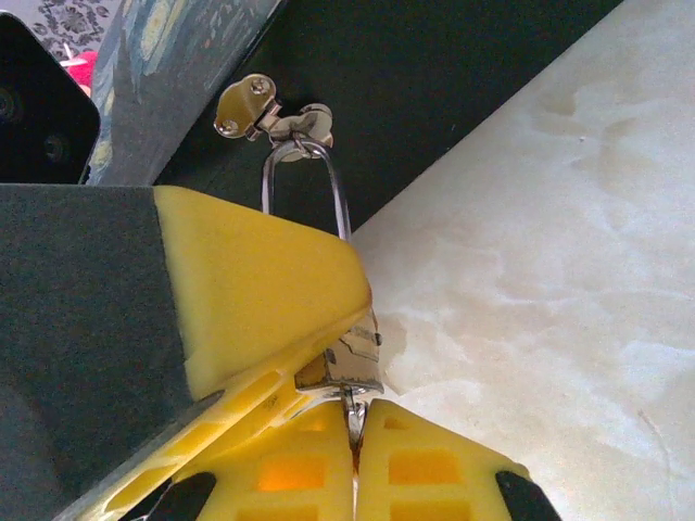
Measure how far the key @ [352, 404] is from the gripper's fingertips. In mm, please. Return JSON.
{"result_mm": 10}
